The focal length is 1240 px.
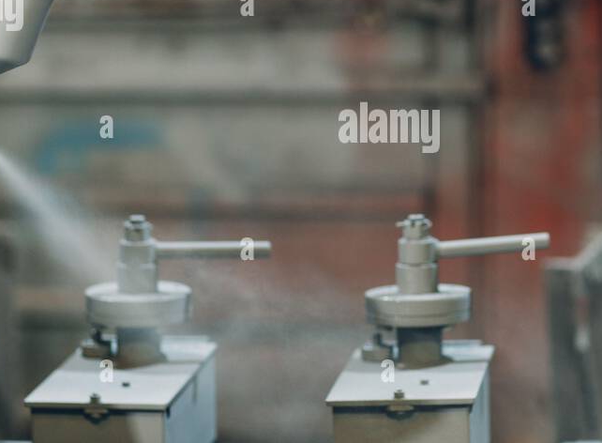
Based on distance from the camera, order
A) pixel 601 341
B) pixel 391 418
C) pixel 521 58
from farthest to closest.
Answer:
pixel 521 58
pixel 601 341
pixel 391 418

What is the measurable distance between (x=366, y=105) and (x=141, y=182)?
39.2 inches

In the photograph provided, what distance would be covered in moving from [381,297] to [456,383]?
0.60ft

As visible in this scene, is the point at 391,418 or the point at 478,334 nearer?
the point at 391,418

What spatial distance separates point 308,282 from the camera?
16.7 ft

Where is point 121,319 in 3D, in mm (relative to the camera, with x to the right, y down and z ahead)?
(-279, 152, 1958)

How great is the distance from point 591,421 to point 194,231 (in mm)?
2767

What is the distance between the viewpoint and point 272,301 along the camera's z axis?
513 centimetres

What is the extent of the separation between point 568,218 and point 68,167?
207 cm

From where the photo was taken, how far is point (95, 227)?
525 cm

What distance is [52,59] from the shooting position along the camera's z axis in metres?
5.16

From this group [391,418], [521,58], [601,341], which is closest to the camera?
[391,418]

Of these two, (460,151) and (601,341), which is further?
(460,151)

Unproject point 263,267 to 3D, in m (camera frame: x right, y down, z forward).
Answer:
(-0.15, 0.19, 5.08)

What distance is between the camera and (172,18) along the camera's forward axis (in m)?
5.06

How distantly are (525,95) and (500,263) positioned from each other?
2.22ft

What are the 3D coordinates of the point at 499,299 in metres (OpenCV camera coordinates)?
(0.79, 0.31, 4.93)

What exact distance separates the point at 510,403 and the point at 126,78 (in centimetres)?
205

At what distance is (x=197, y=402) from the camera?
2000 mm

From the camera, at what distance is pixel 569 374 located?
257 centimetres

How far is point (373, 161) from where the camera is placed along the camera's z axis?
499 cm

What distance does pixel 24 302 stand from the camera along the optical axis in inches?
208

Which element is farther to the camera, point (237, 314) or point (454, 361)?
point (237, 314)
